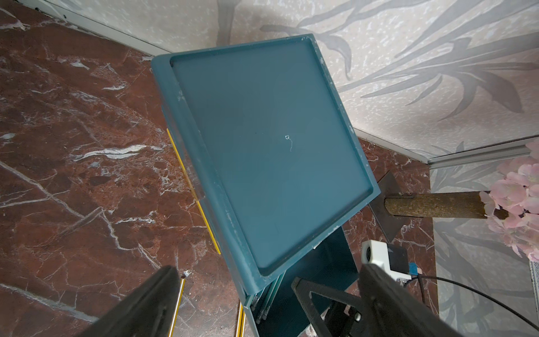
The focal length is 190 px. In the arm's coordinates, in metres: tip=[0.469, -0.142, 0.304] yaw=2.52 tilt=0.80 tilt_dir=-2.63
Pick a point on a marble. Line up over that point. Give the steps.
Marble: pixel (100, 215)
Spot straight below the gripper: (235, 252)
Error right in the image ≈ -0.164 m
Error up in the image ≈ 0.028 m
Image right, in the arm's axes = (cos(yaw), sin(yaw)) = (cos(2.52), sin(2.52)) = (-0.813, 0.582)
Image up, in the arm's axes = (-sin(yaw), cos(yaw)) = (-0.582, -0.813)
Move = error right × image right + error up × image up = -0.164 × (-0.813, 0.582) + 0.028 × (-0.582, -0.813) = (0.117, -0.118) m
Goal = tip + move = (0.469, -0.142) + (0.117, -0.118) = (0.586, -0.260) m
Distance to move = √(0.117² + (-0.118)²) = 0.166 m
Lined up to begin with (within 0.02 m)? 0.166 ≥ 0.02, so no
